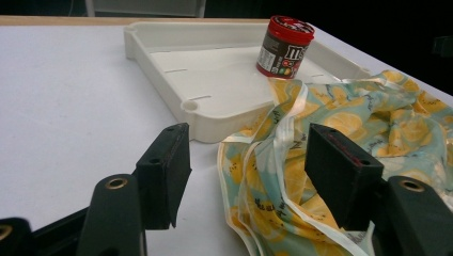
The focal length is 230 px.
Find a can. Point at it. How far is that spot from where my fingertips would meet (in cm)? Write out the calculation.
Where the fingertips would meet: at (246, 143), depth: about 11.4 cm
Can: at (290, 34), depth: about 30.5 cm
Ahead = object depth - fingertip depth = 30.5 - 11.4 = 19.1 cm
Right of the fingertips: about 7.4 cm
Down from the fingertips: about -13.1 cm
Total distance = sqrt(ahead^2 + right^2 + down^2) = sqrt(19.1^2 + 7.4^2 + (-13.1)^2) = 24.3 cm
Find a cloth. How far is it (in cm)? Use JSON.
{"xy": [393, 120], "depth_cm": 29.0}
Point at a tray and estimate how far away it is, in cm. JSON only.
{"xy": [196, 57], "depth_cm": 34.6}
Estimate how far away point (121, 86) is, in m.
0.26
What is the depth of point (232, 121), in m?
0.21
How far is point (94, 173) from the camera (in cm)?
17.5
